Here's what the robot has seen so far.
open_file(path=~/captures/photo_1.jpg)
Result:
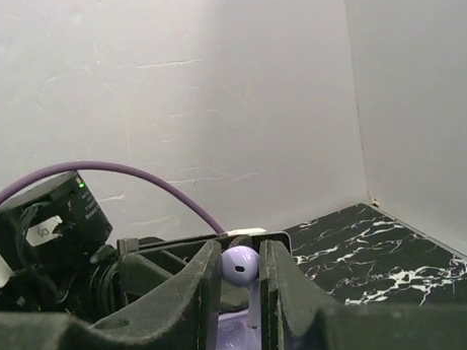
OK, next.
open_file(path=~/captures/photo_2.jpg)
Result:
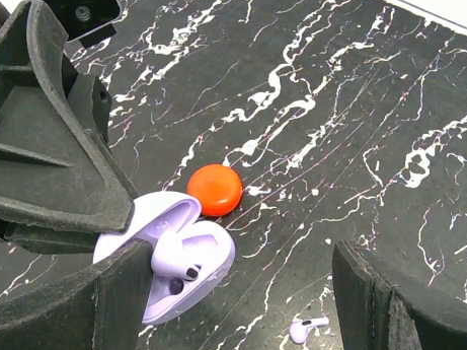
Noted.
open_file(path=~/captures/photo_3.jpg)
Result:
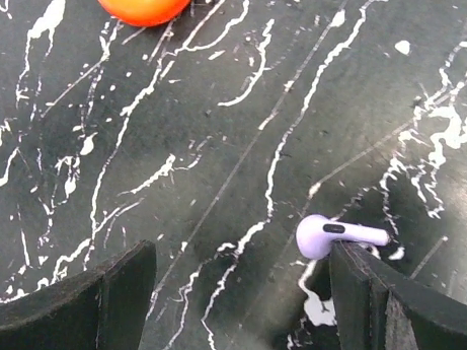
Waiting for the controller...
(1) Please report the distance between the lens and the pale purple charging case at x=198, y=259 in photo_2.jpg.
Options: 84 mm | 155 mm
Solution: 155 mm
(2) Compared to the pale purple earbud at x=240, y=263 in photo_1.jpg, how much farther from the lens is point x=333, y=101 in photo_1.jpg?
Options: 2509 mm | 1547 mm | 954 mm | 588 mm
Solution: 588 mm
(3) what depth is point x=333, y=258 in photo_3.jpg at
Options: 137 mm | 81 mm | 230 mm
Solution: 137 mm
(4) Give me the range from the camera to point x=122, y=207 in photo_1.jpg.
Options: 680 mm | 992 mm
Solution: 680 mm
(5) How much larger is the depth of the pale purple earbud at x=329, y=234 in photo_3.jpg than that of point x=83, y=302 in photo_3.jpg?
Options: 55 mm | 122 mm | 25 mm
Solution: 55 mm
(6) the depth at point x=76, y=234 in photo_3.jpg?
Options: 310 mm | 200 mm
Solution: 200 mm
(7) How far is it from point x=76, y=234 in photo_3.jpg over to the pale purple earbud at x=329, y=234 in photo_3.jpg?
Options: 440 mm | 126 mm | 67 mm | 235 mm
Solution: 126 mm
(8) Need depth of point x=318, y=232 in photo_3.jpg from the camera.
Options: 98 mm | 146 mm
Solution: 146 mm
